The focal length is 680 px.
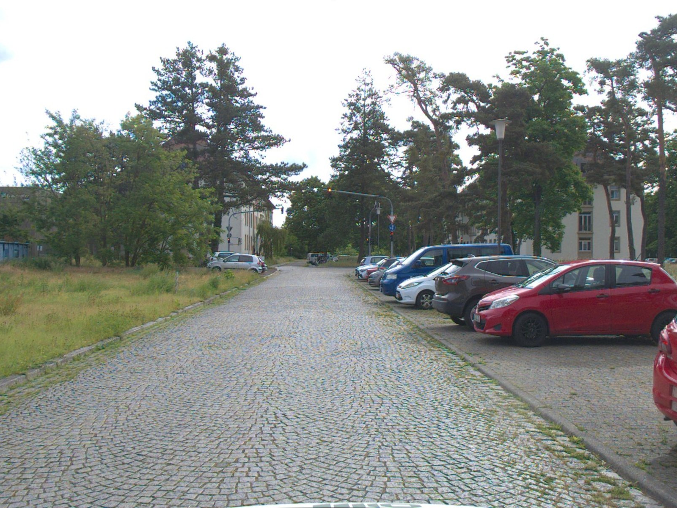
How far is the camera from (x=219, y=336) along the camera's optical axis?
512 inches

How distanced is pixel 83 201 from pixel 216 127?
26974mm

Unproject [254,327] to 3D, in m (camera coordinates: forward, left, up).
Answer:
(14.46, 1.79, -1.48)

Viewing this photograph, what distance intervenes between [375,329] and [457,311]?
6.02 feet

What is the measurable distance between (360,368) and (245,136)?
5935 cm

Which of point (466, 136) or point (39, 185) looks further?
point (466, 136)

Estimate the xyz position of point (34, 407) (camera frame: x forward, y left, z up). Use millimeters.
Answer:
(7076, 3157, -1514)

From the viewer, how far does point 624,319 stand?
1227 cm

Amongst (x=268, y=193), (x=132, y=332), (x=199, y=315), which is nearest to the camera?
(x=132, y=332)

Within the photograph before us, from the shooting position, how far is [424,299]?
21.2m

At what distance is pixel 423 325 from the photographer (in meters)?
16.0

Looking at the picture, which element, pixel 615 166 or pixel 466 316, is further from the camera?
pixel 615 166

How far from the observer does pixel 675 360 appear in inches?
229

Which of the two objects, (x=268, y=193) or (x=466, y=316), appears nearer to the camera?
(x=466, y=316)

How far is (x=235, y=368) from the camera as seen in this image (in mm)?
9275

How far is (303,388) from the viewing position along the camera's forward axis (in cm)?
785

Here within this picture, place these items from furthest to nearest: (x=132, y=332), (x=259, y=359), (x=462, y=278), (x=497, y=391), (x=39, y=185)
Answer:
(x=39, y=185) > (x=462, y=278) > (x=132, y=332) > (x=259, y=359) > (x=497, y=391)

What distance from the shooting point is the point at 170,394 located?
298 inches

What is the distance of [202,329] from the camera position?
14.3 m

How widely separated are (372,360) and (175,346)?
146 inches

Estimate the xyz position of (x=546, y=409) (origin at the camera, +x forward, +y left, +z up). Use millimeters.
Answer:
(7329, -2213, -1586)

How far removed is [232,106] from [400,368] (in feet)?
184

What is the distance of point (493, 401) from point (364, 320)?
28.6 feet
